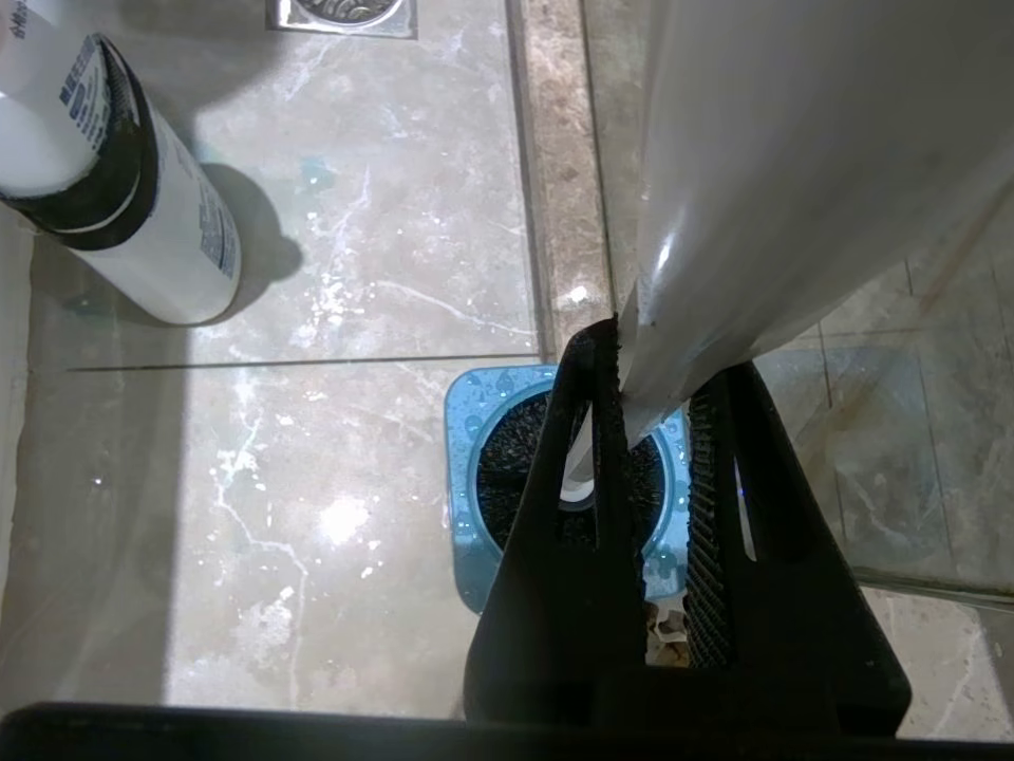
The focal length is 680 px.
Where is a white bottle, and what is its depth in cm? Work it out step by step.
Position in the image: (134, 201)
Edges: (22, 216), (130, 68)
Size in the image = √((130 − 22)² + (216 − 68)²) = 183 px
Real size ≈ 7.5 cm
Distance from the camera = focal length × real size ÷ size in the image = 680 × 7.5 ÷ 183 = 27.9 cm
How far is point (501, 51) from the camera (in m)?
0.508
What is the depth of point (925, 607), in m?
0.472
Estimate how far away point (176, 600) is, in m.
0.392
